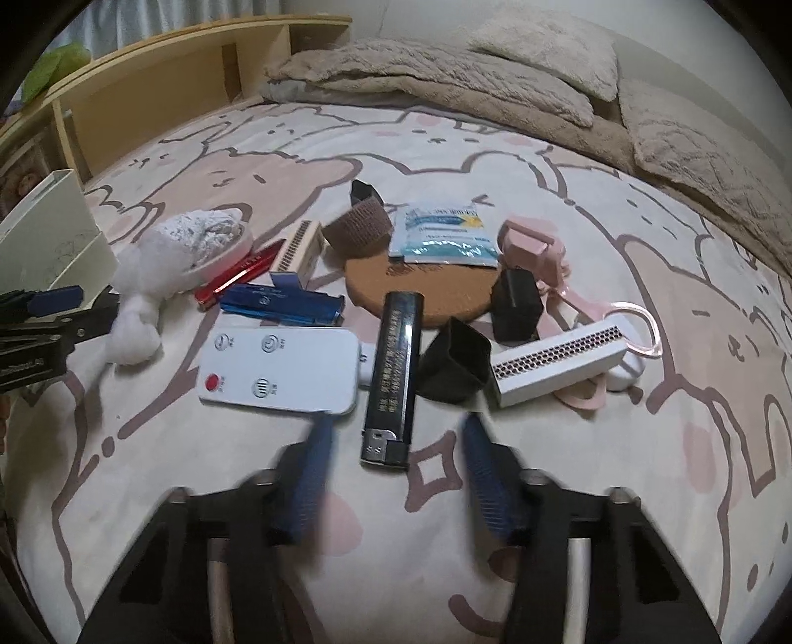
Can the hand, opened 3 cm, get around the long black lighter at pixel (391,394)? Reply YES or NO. YES.
